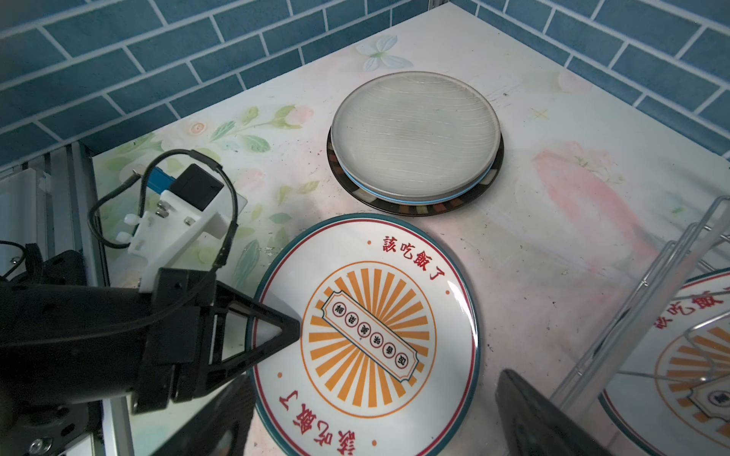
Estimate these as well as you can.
The surface at (325, 94) sits 427mm from the camera.
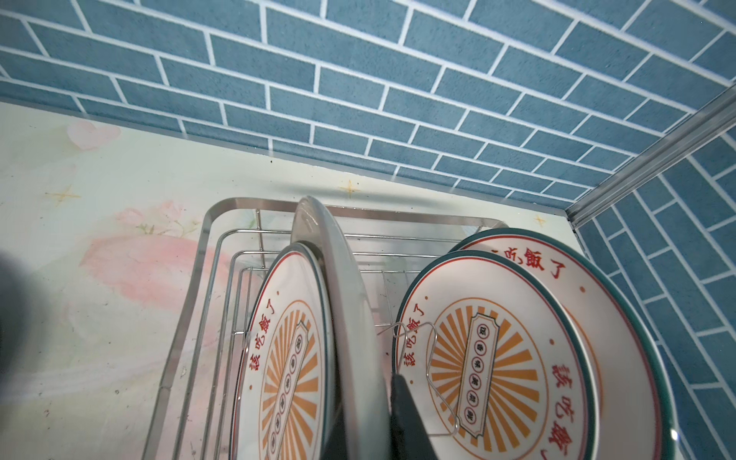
The surface at (77, 151) sits 319mm from the camera.
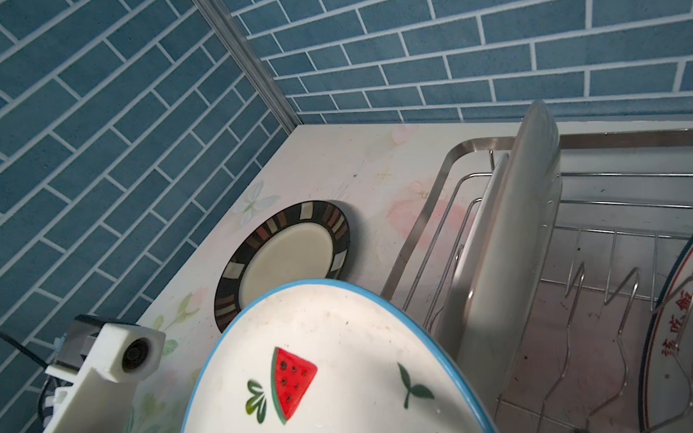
The surface at (182, 200) sits 725mm from the camera.
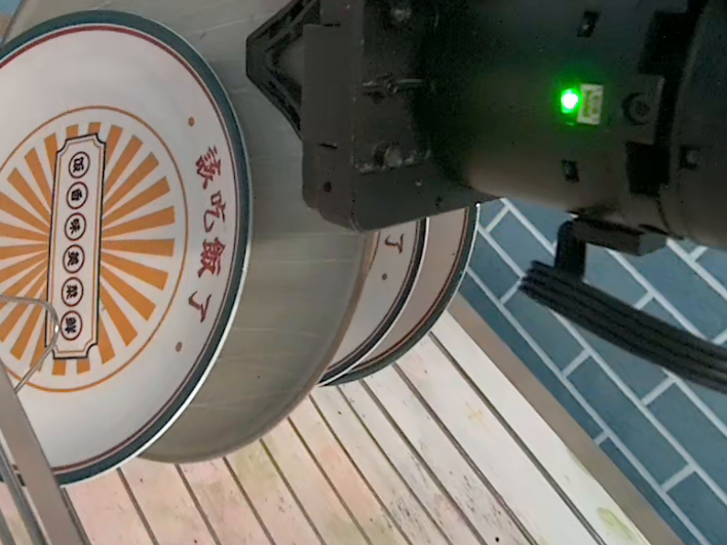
The surface at (493, 65) sits 158mm from the camera.
